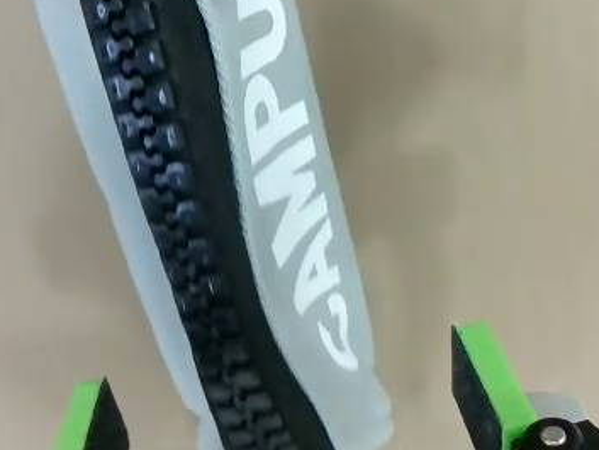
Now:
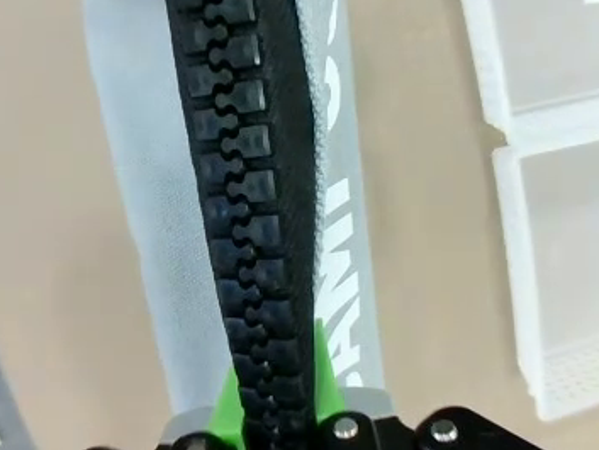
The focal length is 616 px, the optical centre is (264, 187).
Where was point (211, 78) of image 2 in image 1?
moved
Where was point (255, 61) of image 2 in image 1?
moved
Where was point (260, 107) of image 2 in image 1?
moved
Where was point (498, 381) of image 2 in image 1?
out of view
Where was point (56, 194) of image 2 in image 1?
out of view
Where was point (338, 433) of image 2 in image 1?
on the gripper
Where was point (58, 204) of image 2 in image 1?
out of view
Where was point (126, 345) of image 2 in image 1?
out of view
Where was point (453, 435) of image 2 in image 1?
on the gripper
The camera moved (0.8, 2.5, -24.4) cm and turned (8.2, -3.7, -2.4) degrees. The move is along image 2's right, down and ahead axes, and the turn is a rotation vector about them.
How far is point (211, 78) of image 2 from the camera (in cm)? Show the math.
Match in image 1: it moved, so can't triangulate
Depth ≈ 10.0 cm
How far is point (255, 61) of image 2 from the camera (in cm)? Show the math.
Match in image 1: it moved, so can't triangulate
Depth ≈ 9.8 cm
